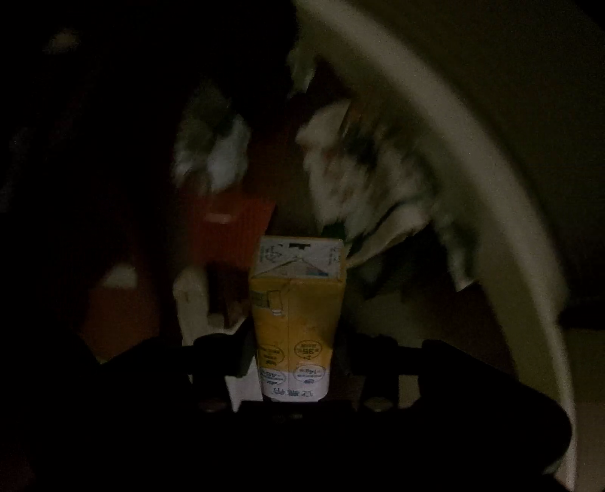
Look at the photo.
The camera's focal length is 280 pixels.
Give the depth of the surface at x=402, y=333 relative to the camera. Reply in plain English.
Answer:
Looking through the camera, the surface at x=402, y=333 is about 277 millimetres away.
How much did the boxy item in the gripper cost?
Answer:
The photo doesn't show its price, so I can't tell.
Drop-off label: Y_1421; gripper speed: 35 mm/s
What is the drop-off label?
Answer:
The drop-off label is Y_1421.
camera to the surface at x=199, y=312 distance pls
Reply in plain English.
Answer:
The camera depth at the surface at x=199, y=312 is 298 millimetres.
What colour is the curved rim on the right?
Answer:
Pale, greyish beige
At what distance from the camera does the small yellow drink carton at x=295, y=302 appear? Reply in plain English.
Answer:
Seen from the camera, the small yellow drink carton at x=295, y=302 lies at a depth of 104 millimetres.
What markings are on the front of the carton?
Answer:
Small ovals with printed text
